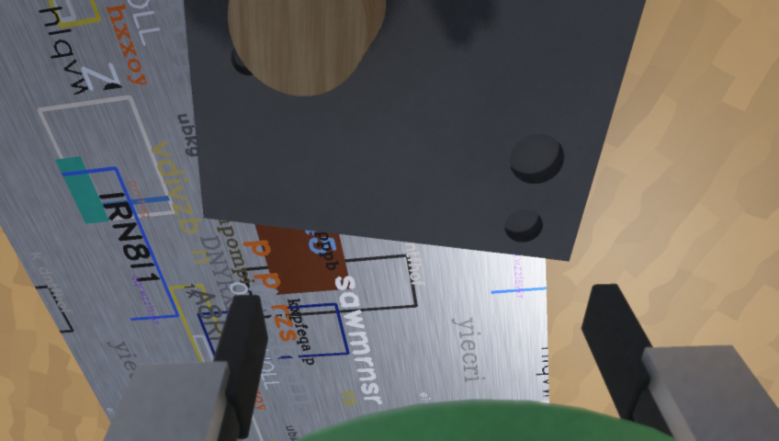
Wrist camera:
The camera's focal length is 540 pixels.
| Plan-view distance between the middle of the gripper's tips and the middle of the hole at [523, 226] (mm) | 45 |
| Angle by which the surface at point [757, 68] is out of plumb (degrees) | 90 |
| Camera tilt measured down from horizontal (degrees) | 61 |
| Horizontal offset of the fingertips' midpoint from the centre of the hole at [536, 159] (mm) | 39 |
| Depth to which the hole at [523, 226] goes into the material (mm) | 4 |
